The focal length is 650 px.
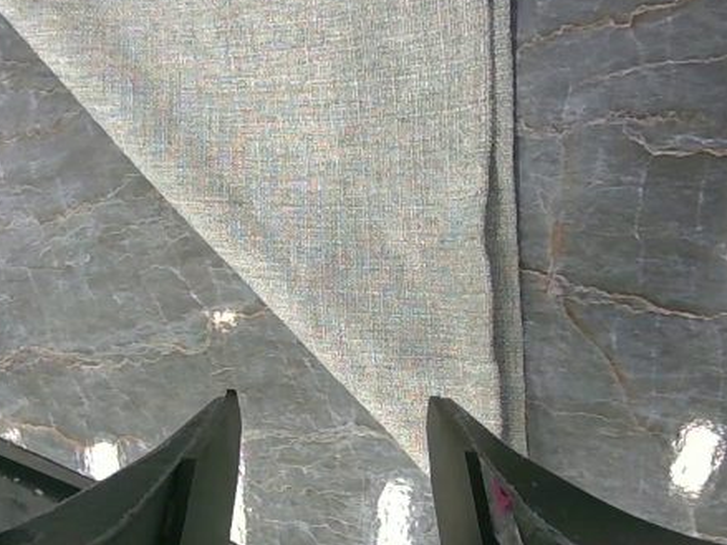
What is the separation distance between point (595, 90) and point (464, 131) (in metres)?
0.03

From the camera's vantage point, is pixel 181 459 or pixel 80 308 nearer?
pixel 181 459

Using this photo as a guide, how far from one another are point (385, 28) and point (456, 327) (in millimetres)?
85

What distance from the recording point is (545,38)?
16.2cm

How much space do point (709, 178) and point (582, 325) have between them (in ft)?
0.15

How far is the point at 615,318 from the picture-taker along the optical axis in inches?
6.75

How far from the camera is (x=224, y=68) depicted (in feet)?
0.67

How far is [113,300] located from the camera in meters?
0.25

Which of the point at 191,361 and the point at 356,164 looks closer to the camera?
the point at 356,164

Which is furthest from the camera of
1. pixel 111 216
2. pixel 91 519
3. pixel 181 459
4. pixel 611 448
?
pixel 111 216

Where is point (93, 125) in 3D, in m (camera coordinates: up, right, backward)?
(0.053, -0.097, -0.233)

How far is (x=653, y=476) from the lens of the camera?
6.98 inches

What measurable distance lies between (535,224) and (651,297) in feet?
0.11

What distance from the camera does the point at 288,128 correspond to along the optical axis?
0.20m

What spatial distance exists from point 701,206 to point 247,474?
0.592ft

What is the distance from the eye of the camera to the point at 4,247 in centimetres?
27.4

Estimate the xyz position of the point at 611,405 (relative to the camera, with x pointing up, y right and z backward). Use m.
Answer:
(-0.037, 0.068, -0.177)

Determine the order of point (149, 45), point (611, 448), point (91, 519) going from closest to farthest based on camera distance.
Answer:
point (91, 519), point (611, 448), point (149, 45)

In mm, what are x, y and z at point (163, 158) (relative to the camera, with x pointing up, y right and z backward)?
(38, -68, -220)

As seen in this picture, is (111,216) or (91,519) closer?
(91,519)

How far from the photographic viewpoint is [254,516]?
9.89 inches

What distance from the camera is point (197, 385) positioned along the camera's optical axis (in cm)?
24.5

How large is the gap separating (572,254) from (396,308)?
2.13 inches
